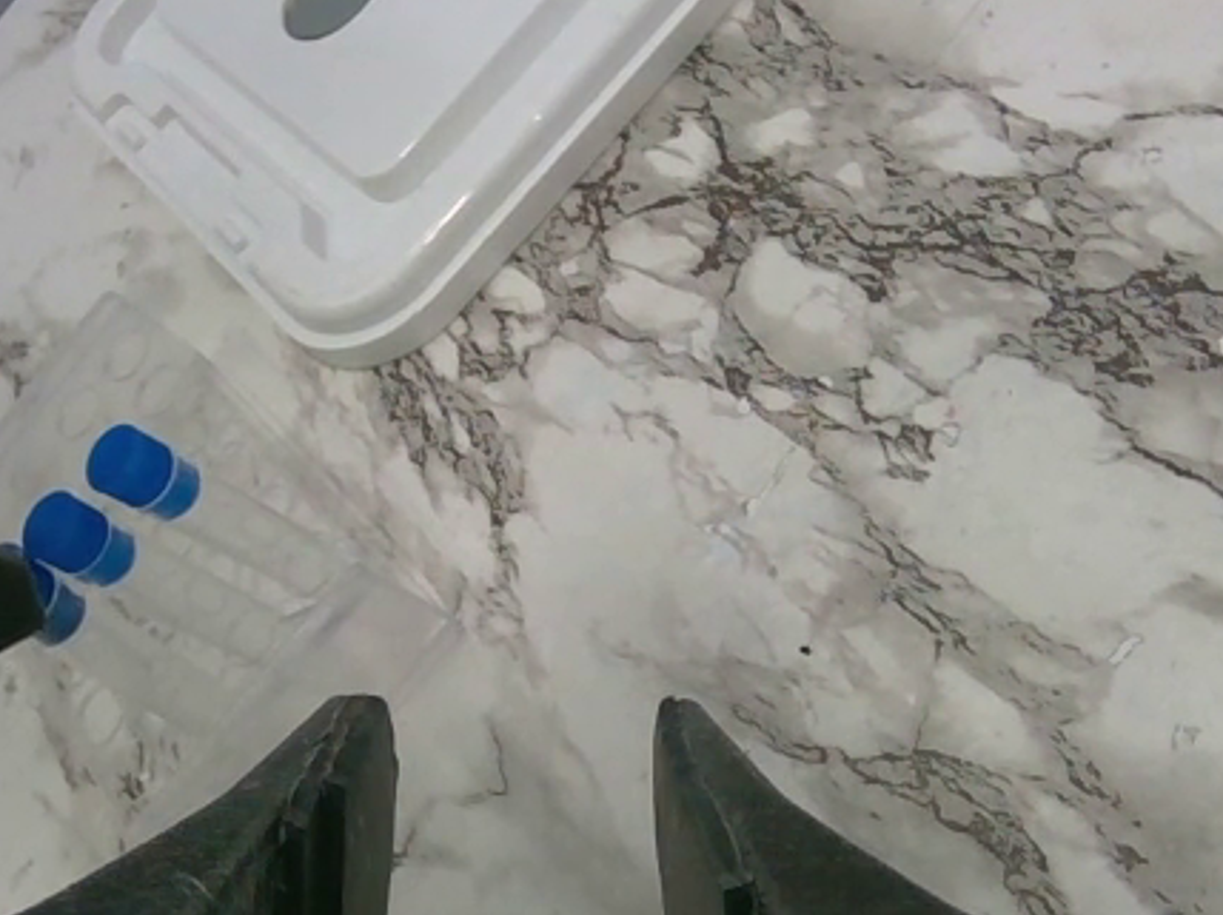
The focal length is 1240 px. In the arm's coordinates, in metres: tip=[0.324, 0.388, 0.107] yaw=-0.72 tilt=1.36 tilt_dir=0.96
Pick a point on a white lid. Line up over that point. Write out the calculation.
White lid: at (357, 149)
Spot straight below the gripper: (763, 875)
Gap right in the picture ≈ -0.087 m
Gap up in the picture ≈ 0.193 m
Picture right, in the arm's axes = (cos(yaw), sin(yaw)) = (cos(-0.72), sin(-0.72)) = (0.752, -0.659)
Picture up, in the arm's axes = (-sin(yaw), cos(yaw)) = (0.659, 0.752)
Move = gap right × picture right + gap up × picture up = -0.087 × (0.752, -0.659) + 0.193 × (0.659, 0.752) = (0.062, 0.202) m
Target = tip + move = (0.324, 0.388) + (0.062, 0.202) = (0.386, 0.590) m
Distance to move = √(0.062² + 0.202²) = 0.211 m
Lined up before the move (within 0.02 m)? 0.211 ≥ 0.02, so no
